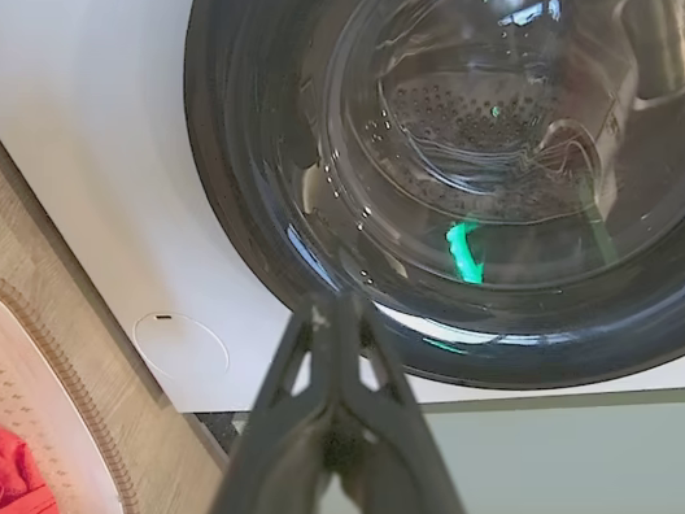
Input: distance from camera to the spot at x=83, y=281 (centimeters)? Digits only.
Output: 69.2
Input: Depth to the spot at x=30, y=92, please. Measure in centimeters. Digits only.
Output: 53.2
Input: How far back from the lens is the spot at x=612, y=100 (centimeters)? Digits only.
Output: 46.3
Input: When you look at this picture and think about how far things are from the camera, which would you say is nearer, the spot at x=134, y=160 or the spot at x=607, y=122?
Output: spot at x=607, y=122
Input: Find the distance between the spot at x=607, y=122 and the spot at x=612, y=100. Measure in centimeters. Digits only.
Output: 1.8
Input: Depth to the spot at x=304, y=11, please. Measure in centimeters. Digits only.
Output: 42.5
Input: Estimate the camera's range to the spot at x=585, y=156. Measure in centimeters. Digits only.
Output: 49.3
